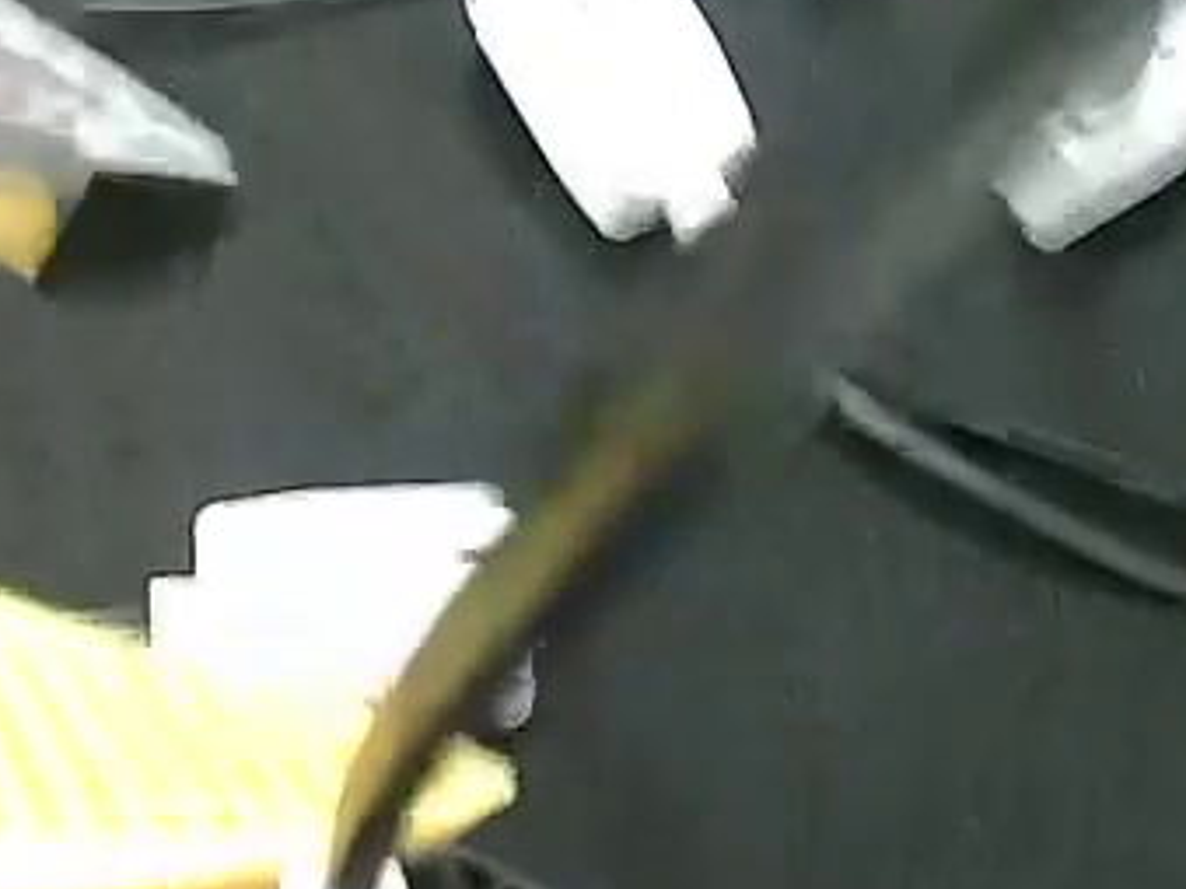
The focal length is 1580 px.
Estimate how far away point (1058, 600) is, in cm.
25.5
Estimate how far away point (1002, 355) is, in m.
0.271
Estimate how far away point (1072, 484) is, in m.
0.263
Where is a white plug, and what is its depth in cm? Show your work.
Pixel: (599, 43)
Edge pixels: (527, 120), (702, 17)
Span in the image = sqrt((702 - 527)**2 + (120 - 17)**2) = 203 px
True span ~ 3.5 cm
Distance from the camera = focal length * true span / span in the image = 1580 * 3.5 / 203 = 27.2 cm
